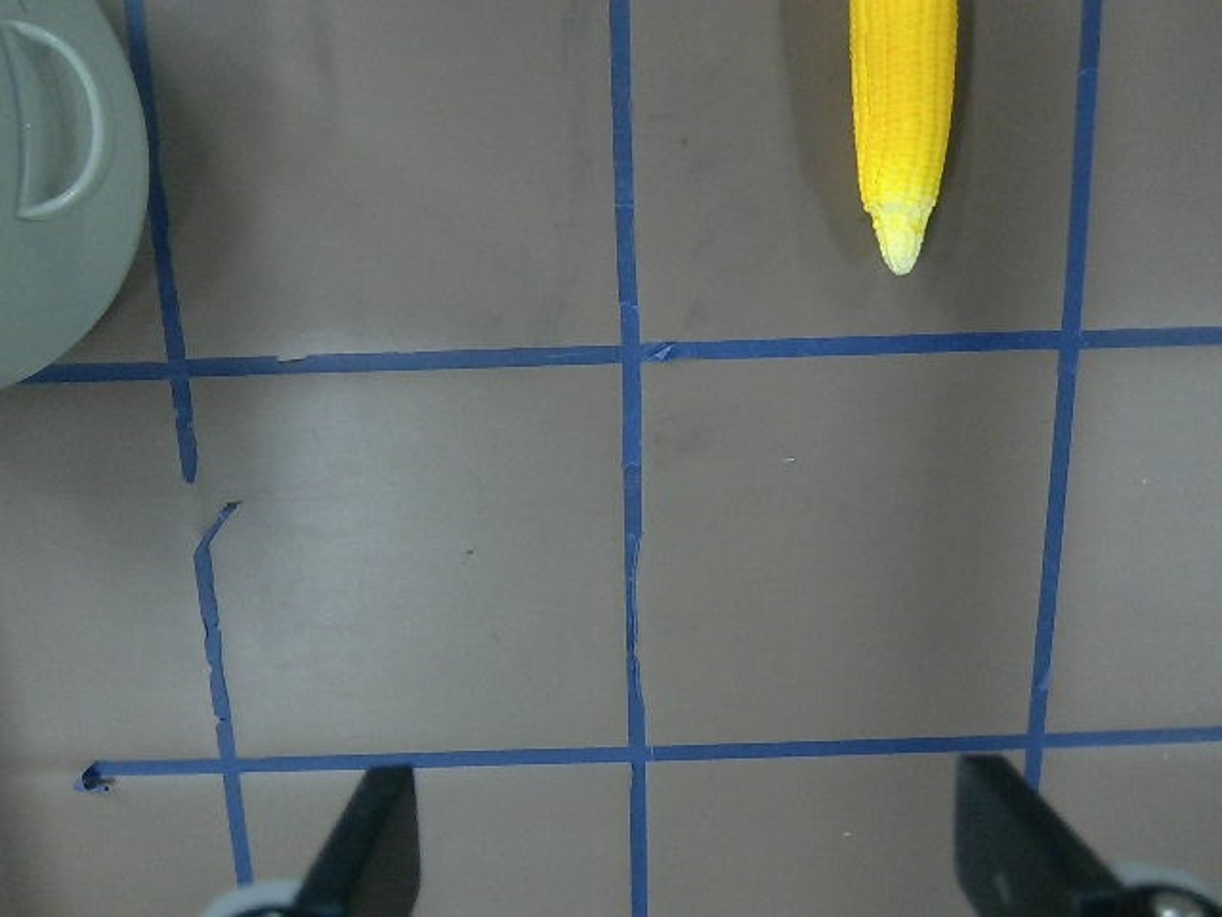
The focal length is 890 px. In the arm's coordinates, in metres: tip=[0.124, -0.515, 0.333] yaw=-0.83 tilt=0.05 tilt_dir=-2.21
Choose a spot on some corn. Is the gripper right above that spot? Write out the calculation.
Corn: at (902, 39)
Spot straight below the gripper: (635, 474)
Offset right in the image: about 0.125 m
Offset up in the image: about 0.209 m
Image right, in the arm's axes = (cos(yaw), sin(yaw)) = (cos(-0.83), sin(-0.83)) = (0.675, -0.738)
Image up, in the arm's axes = (-sin(yaw), cos(yaw)) = (0.738, 0.675)
Move = offset right * image right + offset up * image up = 0.125 * (0.675, -0.738) + 0.209 * (0.738, 0.675) = (0.239, 0.049) m
Target = tip + move = (0.124, -0.515) + (0.239, 0.049) = (0.363, -0.466) m
Length of the move = sqrt(0.239^2 + 0.049^2) = 0.244 m
Lined up (within 0.02 m)? 0.244 >= 0.02, so no
